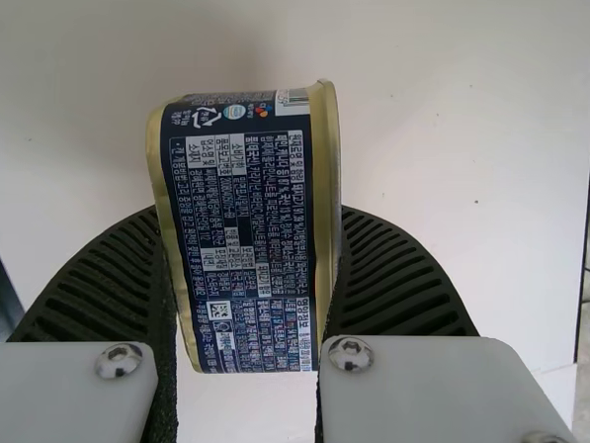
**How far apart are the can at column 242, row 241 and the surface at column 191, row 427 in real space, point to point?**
179 millimetres.

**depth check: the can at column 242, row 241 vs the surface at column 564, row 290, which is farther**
The surface at column 564, row 290.

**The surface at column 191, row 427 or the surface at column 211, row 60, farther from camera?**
The surface at column 191, row 427.

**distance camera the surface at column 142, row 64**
160 millimetres.

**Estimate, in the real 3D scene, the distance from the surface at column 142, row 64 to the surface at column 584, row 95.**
217 millimetres.

